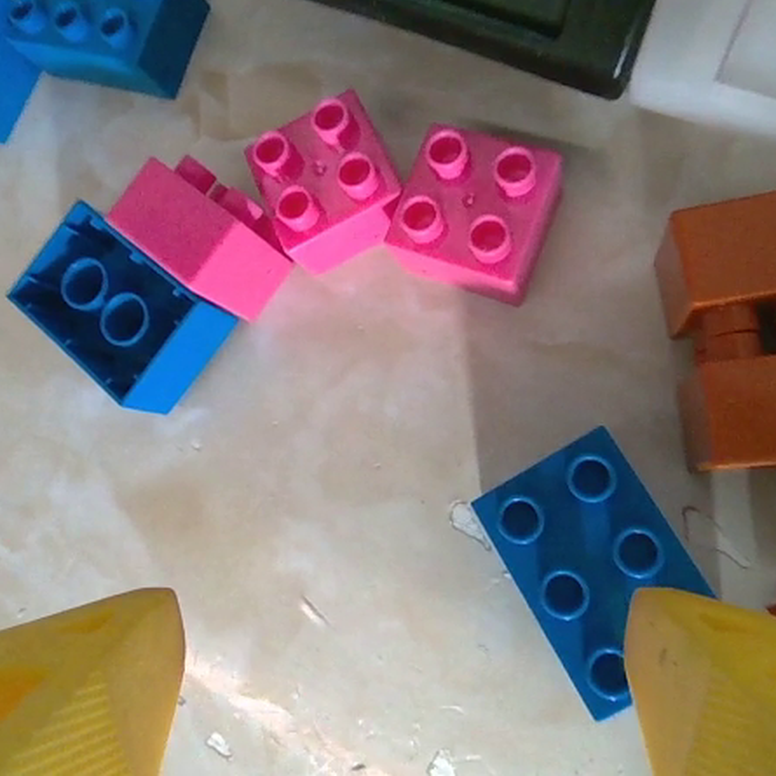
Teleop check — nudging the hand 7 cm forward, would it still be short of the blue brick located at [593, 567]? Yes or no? No
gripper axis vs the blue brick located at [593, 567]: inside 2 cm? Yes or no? No
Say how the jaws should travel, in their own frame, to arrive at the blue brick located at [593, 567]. 3.7 cm right, 2.1 cm down, 3.4 cm forward
